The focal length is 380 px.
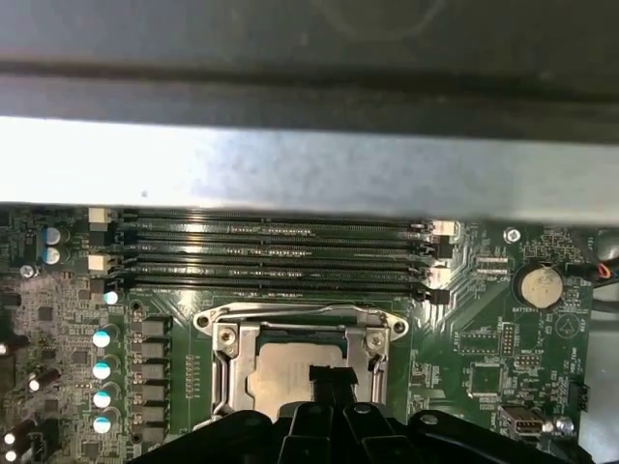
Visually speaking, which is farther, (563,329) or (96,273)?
(563,329)

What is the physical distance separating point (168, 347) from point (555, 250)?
19.6 cm

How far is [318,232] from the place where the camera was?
182 millimetres

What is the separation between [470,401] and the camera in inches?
7.56

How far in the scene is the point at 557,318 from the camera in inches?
7.48

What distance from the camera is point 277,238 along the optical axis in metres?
0.18

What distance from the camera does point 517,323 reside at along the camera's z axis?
0.622 ft

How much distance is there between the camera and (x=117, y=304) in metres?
0.18

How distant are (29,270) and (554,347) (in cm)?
26.0

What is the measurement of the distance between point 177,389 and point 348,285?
98 millimetres

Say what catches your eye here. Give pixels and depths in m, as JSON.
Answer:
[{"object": "round coin battery", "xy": [538, 286], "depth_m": 0.182}]

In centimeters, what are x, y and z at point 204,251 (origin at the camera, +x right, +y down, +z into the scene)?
(-5.0, 0.7, 18.1)

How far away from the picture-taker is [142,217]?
0.17 meters

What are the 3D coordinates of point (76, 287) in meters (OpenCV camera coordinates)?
(-0.112, 0.024, 0.183)

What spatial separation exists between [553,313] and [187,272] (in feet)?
0.60

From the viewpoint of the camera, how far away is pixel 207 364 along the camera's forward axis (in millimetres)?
186
